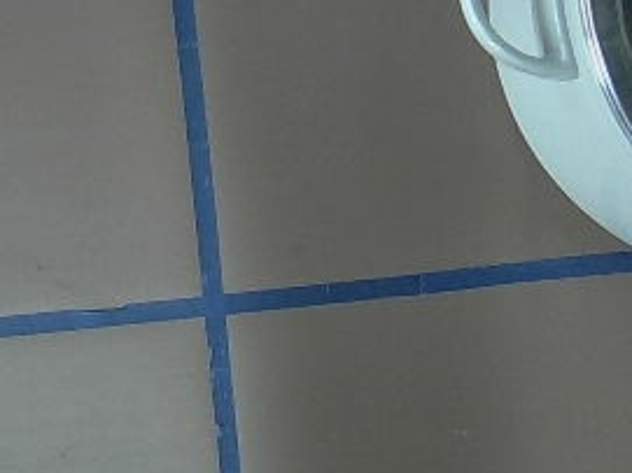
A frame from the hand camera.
Seen from the camera, the spot at [33, 85] lies at a depth of 491 mm.
The distance from the camera to the spot at [19, 273] is 496 mm.
The distance from the camera to the spot at [31, 213] comes out to 495 mm.
